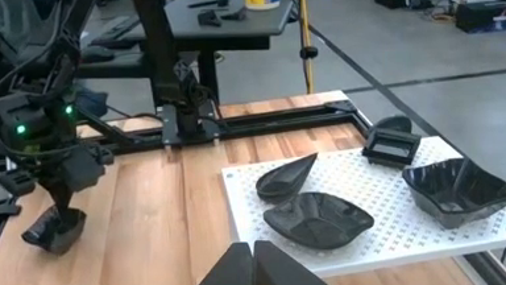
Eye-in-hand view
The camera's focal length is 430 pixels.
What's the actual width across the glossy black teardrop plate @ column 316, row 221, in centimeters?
~8.8 cm

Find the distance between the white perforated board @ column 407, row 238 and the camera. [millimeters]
~450 mm

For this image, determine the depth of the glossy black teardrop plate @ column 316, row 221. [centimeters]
~44.4 cm

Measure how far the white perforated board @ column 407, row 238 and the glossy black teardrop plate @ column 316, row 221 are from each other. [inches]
~3.9 in

